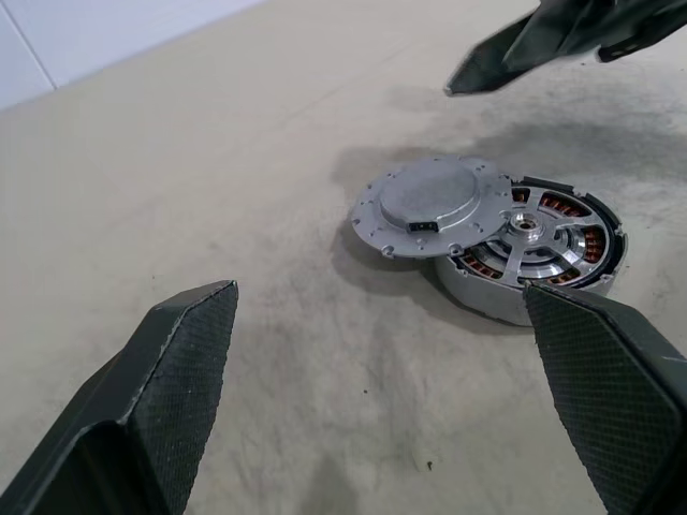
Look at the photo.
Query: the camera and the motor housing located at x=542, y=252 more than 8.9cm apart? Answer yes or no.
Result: yes
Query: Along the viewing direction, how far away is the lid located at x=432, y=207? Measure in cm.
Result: It's roughly 21.4cm from the lens.
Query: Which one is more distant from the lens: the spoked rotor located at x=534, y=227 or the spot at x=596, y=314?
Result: The spoked rotor located at x=534, y=227, I'd say.
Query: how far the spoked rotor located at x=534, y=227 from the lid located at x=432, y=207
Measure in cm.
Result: roughly 4.9cm
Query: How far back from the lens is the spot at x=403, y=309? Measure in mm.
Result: It's about 220mm away.
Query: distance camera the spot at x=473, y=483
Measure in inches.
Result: It's 6.2in away.
